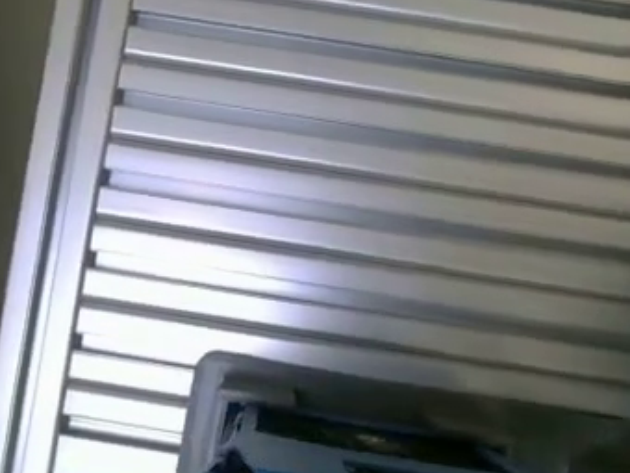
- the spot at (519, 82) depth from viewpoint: 14 in
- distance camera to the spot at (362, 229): 14 in
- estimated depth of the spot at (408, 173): 14 in
